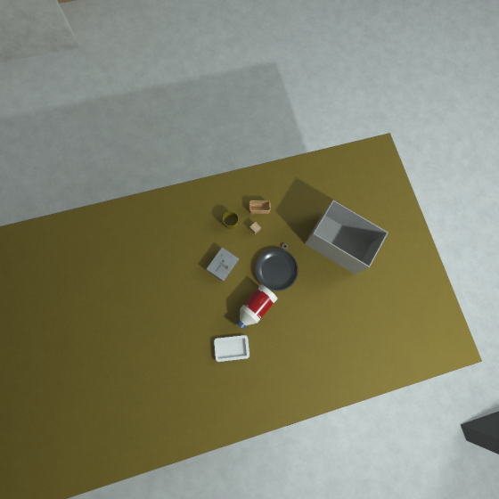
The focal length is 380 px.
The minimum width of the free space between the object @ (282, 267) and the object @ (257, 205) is 12 cm.
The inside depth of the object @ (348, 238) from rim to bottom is 12 cm.
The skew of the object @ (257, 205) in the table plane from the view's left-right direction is 2°.
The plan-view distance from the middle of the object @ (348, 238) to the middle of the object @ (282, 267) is 22 cm.
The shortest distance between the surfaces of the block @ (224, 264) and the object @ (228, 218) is 7 cm.
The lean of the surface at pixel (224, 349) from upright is 90°.
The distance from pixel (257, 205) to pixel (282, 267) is 22 cm.
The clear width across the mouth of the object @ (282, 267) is 12 cm.
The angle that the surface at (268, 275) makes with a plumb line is 89°.
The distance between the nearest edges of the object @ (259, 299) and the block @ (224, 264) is 9 cm.
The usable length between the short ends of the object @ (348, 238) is 18 cm.
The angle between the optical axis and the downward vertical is 14°.
